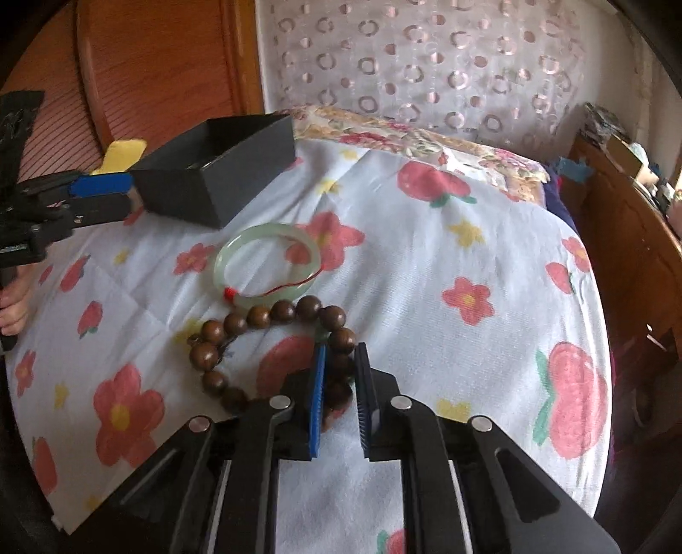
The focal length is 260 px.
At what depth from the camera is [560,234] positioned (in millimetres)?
197

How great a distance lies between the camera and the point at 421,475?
1.95 inches

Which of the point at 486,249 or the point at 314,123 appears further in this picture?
the point at 314,123

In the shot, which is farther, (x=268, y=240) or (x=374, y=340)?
(x=268, y=240)

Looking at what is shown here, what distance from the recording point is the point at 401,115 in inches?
63.19

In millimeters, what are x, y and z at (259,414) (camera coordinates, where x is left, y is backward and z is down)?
(25, -72, 39)

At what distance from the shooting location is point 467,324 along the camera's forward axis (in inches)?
5.50

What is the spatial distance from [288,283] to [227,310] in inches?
1.60

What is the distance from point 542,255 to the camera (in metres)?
0.177

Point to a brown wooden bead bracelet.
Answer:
(264, 337)

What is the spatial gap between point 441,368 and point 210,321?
0.405 ft

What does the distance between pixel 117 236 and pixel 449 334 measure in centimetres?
31.5

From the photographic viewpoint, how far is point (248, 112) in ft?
3.661

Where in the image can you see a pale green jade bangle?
(267, 266)

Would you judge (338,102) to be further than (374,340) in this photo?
Yes

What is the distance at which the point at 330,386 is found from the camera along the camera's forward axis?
0.116 meters

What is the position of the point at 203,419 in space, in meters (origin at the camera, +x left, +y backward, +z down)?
(0.043, -0.067, 0.041)

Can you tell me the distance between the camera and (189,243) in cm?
18.4
